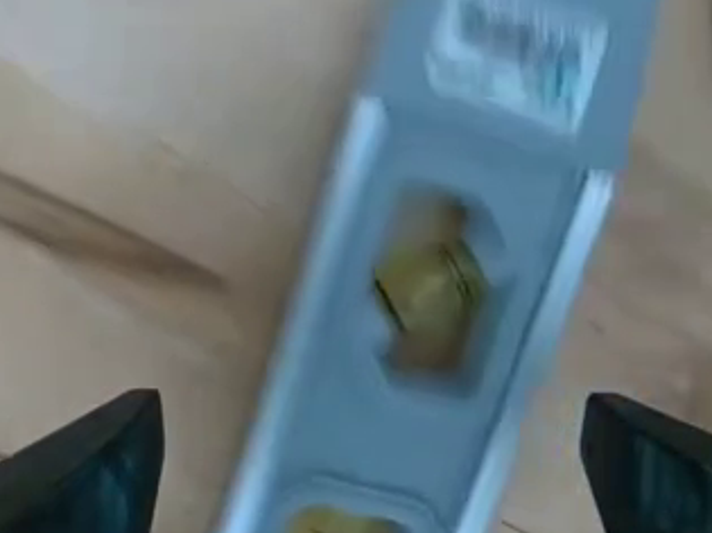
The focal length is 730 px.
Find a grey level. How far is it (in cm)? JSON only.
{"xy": [496, 98], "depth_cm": 10.1}
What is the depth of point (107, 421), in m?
0.09
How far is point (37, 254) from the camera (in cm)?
11.4
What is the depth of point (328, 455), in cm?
11.1
